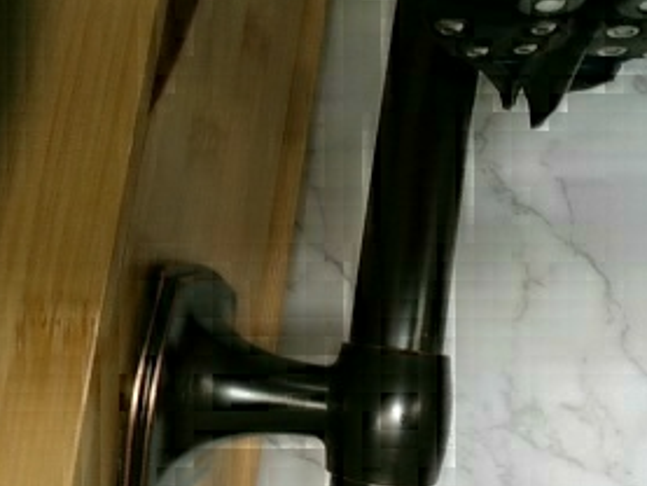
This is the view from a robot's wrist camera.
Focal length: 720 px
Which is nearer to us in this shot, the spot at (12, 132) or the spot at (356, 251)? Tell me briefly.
the spot at (12, 132)
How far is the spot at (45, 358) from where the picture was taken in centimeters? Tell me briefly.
Maybe 12.4 cm.
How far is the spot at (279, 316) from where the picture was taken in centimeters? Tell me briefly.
24.3 cm.
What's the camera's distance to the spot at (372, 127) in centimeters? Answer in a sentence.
The spot at (372, 127) sits about 25.7 cm away.
